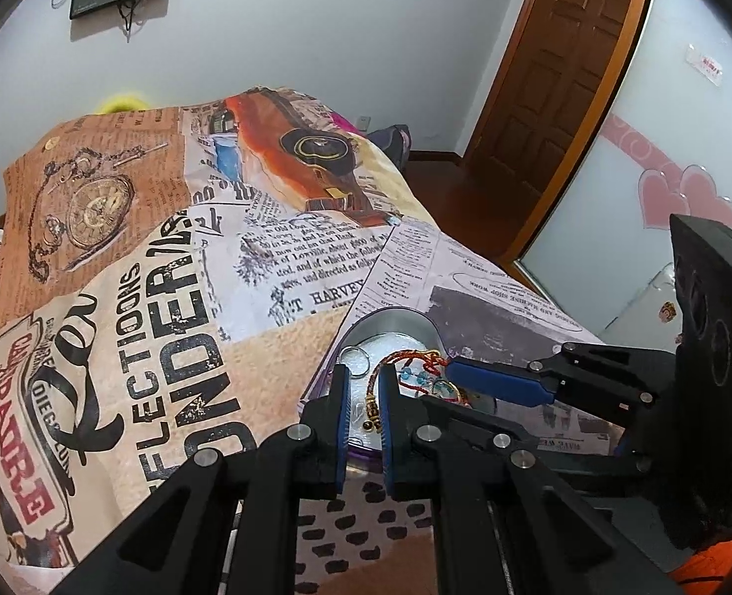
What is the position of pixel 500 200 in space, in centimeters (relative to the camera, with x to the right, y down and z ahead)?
(90.3, -65.3, 183.0)

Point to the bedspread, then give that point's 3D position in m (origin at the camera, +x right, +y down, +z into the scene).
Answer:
(168,300), at (-0.138, 0.002, 0.181)

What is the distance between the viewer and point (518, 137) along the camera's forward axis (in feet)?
5.07

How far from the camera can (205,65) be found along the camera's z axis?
826 mm

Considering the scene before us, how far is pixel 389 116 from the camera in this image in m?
1.54

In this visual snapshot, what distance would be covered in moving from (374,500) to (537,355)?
163mm

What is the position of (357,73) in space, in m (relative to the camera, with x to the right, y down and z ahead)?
(-0.045, -1.115, 1.216)

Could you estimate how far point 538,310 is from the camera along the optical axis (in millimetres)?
241

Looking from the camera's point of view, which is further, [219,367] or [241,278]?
[241,278]

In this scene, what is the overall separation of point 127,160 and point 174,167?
0.370 feet

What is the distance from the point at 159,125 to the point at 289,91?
31.6cm

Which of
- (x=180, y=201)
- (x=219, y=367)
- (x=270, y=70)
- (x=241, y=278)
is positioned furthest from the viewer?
(x=270, y=70)

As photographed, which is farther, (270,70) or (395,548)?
(270,70)

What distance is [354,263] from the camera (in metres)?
0.25

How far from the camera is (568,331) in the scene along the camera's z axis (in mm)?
227

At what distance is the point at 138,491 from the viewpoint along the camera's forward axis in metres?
0.10

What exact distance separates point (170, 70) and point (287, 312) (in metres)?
1.27

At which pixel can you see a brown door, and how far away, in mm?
(555, 102), 1230 mm

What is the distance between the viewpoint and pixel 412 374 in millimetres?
171
